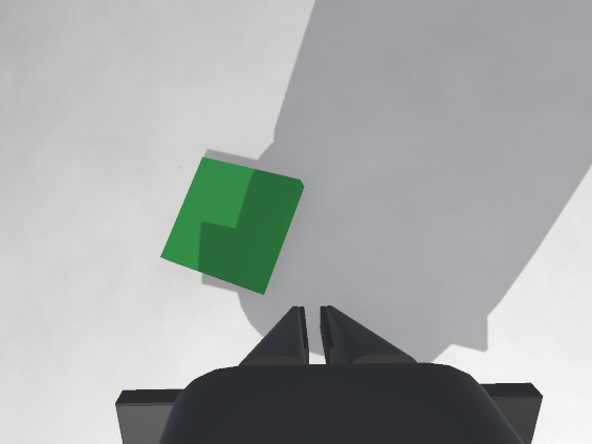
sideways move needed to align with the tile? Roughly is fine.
left: 3 cm
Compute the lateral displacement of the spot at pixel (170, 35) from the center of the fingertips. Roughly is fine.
left: 8 cm
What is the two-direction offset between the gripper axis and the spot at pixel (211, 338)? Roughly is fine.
left: 4 cm, down: 2 cm
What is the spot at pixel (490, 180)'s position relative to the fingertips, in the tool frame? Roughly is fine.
right: 7 cm, up: 5 cm, forward: 2 cm
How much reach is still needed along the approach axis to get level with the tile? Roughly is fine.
3 cm
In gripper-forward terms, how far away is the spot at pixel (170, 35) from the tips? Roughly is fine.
12 cm
